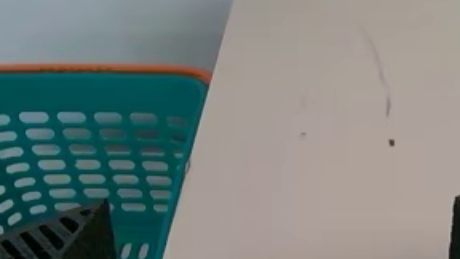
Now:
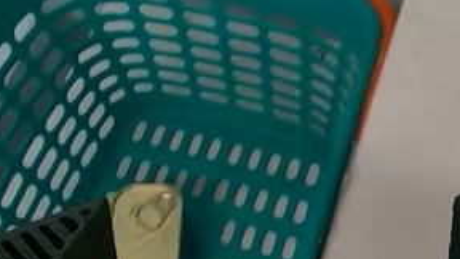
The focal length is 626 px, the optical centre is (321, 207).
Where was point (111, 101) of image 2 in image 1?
[9, 223]
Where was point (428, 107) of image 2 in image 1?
[243, 120]
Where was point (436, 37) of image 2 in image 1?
[244, 79]
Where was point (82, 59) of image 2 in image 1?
out of view
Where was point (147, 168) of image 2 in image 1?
out of view
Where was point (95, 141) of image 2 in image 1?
out of view
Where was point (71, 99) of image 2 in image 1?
out of view
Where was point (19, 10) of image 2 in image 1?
out of view
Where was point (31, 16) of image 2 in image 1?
out of view
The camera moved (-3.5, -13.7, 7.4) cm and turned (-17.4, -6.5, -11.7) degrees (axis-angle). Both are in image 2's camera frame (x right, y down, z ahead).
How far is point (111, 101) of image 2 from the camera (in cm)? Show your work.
In image 1: (9, 223)
Lens distortion: small
Corrected for the turn = (9, 223) rotated by (17.4, 6.5, 11.7) degrees = (102, -25)
Shift in y = -25 - 101 = -126 px
Pixels from centre = -25 - 207 = -232 px
Depth = (focal length * move down - pixels from centre * move ahead) / shift = (626 * (-13.7) - (-232) * 7.4) / (-126) = (-8576.2 - (-1716.8)) / (-126) = -6859.4 / (-126) = 54.4 cm
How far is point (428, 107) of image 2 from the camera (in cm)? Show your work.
In image 1: (243, 120)
Lens distortion: small
Corrected for the turn = (243, 120) rotated by (17.4, 6.5, 11.7) degrees = (352, -95)
Shift in y = -95 - 107 = -202 px
Pixels from centre = -95 - 207 = -302 px
Depth = (focal length * move down - pixels from centre * move ahead) / shift = (626 * (-13.7) - (-302) * 7.4) / (-202) = (-8576.2 - (-2234.8)) / (-202) = -6341.4 / (-202) = 31.4 cm
